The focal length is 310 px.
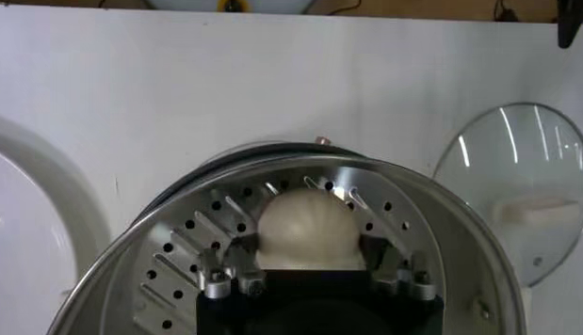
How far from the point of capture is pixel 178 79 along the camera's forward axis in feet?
1.127

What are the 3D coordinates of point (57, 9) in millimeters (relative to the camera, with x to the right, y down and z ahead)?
(-238, -160, 314)

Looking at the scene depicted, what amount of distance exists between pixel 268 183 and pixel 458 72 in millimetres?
332

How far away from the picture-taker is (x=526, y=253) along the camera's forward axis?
465 millimetres

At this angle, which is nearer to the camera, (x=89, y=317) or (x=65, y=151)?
(x=89, y=317)

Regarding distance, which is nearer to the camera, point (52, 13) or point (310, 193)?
point (310, 193)

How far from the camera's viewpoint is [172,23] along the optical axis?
1.101 ft

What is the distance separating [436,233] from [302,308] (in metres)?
0.167

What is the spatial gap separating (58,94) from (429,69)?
1.426 ft

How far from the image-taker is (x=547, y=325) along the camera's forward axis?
0.498 m

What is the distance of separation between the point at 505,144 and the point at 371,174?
314mm

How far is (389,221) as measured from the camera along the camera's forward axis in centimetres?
25.2

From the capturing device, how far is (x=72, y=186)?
1.106 ft

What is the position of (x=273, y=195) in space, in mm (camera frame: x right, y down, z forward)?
(-13, 20, 229)

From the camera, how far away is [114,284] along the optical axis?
0.200 metres

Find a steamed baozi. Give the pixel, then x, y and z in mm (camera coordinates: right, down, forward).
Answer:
[309, 229], at (13, 44, 221)

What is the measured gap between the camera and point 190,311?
22.7 centimetres

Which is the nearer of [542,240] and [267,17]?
[267,17]
